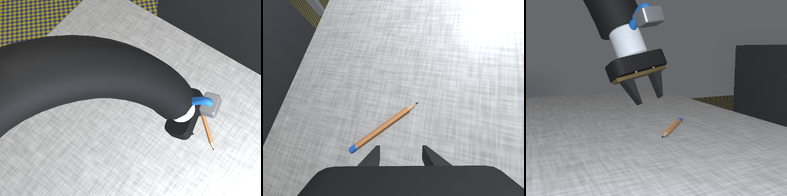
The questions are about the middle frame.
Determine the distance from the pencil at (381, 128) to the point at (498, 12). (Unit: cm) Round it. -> Approximately 26 cm.
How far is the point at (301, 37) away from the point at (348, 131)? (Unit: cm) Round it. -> Approximately 58 cm.
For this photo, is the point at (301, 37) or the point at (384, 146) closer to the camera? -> The point at (384, 146).
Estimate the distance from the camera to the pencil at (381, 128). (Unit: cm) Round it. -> Approximately 16 cm.
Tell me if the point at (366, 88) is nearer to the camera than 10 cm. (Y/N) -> N.
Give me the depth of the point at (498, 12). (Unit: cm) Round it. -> Approximately 18 cm.
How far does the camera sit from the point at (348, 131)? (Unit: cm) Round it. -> Approximately 17 cm.
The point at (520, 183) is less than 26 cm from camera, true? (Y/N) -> Y.
